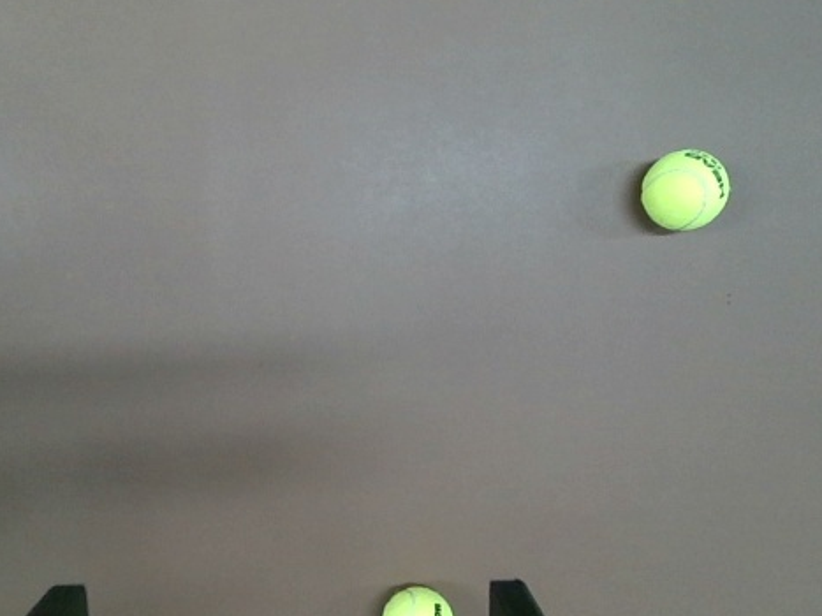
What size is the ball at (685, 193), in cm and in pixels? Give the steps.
Physical size ≈ 6.4 cm
Edge pixels: (685, 150), (685, 229)
Size in pixels = 229 - 150 = 79 px
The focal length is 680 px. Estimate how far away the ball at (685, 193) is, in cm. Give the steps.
Distance = focal length · physical size / size in pixels = 680 · 6.4 / 79 = 55.1 cm
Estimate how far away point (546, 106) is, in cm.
59.3
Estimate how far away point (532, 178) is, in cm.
60.3
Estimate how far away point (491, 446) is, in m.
0.641
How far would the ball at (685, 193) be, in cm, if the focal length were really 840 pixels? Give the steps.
Distance = focal length · physical size / size in pixels = 840 · 6.4 / 79 = 68.1 cm
